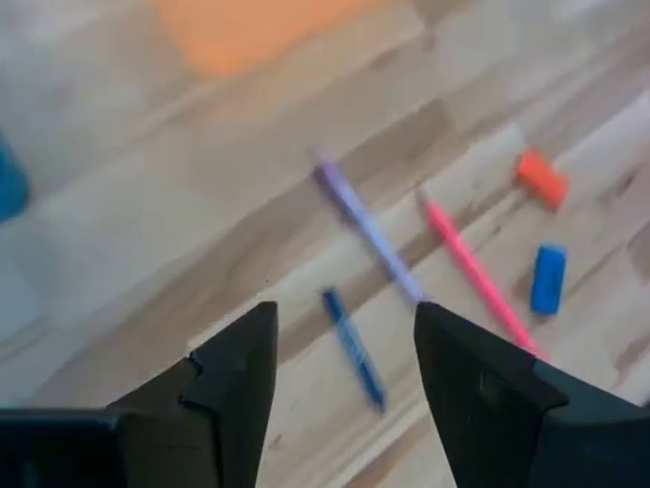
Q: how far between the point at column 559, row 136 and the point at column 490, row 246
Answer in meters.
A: approx. 0.110 m
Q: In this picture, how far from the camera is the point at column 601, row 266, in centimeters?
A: approx. 35.7 cm
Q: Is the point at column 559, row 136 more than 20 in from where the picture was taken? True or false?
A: false
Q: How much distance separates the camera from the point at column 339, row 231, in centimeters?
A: approx. 28.4 cm
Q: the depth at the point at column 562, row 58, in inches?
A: approx. 13.9 in
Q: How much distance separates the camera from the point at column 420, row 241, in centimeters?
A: approx. 30.4 cm
